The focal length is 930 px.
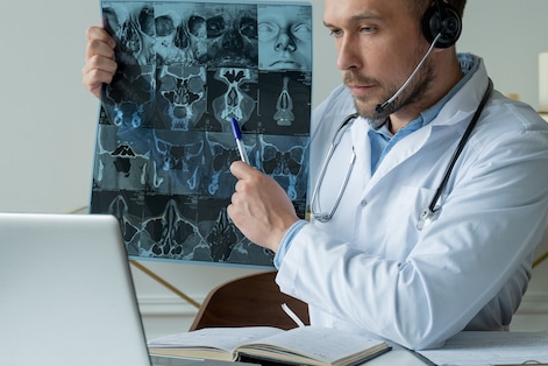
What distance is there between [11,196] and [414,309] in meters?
2.08

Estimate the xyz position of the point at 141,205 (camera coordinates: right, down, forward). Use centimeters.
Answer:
(-29, 5, 202)

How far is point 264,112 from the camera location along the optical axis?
1.96 m

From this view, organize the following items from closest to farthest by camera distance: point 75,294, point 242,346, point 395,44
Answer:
point 75,294, point 242,346, point 395,44

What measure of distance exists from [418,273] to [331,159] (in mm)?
584

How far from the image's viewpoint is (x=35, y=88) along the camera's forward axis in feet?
10.5

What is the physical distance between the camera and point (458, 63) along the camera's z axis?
2.01 m

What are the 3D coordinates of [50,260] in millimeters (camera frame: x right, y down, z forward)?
(-273, 95, 1144)

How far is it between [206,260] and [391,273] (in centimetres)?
60

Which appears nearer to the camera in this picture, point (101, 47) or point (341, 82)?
point (101, 47)

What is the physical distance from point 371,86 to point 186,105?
0.41 metres

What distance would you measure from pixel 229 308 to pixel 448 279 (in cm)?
80

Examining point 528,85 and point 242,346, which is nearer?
point 242,346

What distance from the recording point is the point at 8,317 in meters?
1.21

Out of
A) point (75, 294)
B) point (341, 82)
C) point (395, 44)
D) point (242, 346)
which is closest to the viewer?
point (75, 294)

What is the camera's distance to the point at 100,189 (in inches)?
80.4

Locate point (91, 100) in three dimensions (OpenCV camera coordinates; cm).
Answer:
(-63, -28, 320)

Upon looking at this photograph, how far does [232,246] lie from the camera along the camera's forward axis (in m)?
2.04

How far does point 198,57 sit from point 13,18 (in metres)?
1.43

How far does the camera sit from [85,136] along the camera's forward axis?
3.22 metres

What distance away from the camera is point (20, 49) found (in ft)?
10.5

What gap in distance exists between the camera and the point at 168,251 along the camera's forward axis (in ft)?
6.69

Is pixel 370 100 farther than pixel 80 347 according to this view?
Yes
